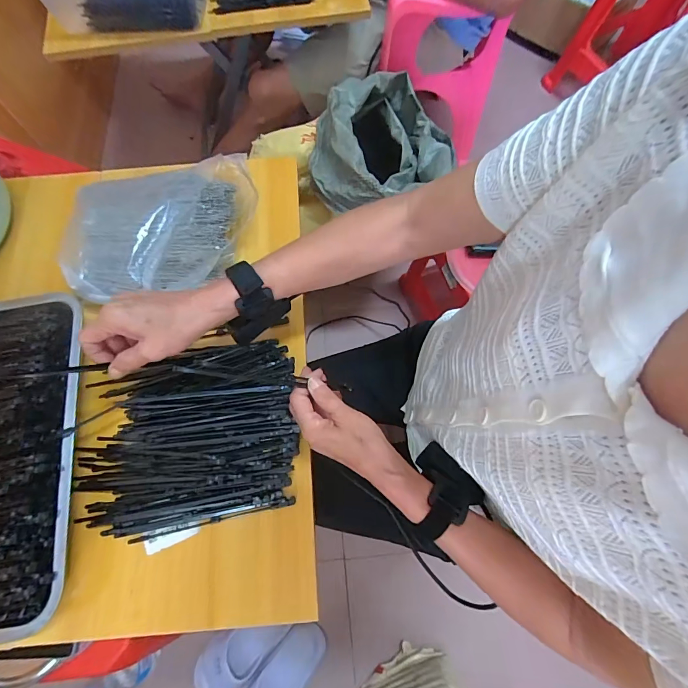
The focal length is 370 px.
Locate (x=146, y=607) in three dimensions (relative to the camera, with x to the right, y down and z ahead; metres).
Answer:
(-0.200, 0.266, 0.370)

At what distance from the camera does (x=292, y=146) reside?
683 millimetres

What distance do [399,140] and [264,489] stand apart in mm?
709

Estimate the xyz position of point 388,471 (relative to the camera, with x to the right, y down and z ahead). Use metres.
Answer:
(0.039, 0.113, 0.324)

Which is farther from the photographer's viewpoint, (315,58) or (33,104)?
(33,104)

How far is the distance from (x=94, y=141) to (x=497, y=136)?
1.54 m

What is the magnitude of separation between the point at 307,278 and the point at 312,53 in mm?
739

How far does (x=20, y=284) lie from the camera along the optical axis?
0.57 meters

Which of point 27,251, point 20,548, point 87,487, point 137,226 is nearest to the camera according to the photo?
point 20,548

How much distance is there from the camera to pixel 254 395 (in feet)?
1.34

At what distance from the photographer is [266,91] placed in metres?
0.81

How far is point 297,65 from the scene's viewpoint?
80.8 cm

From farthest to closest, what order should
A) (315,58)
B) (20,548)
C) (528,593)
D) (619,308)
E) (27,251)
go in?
(315,58) → (27,251) → (20,548) → (528,593) → (619,308)

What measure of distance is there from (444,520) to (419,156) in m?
0.70

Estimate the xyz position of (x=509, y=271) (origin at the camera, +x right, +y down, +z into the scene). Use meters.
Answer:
(0.137, -0.059, 0.303)

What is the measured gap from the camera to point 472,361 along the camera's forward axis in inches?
13.26

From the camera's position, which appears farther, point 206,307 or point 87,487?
point 87,487

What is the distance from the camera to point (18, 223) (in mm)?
554

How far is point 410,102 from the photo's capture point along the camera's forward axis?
0.79 metres

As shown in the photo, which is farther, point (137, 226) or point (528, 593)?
point (137, 226)

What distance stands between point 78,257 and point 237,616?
445mm

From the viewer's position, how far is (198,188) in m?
0.49

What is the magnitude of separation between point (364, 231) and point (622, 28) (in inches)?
64.26
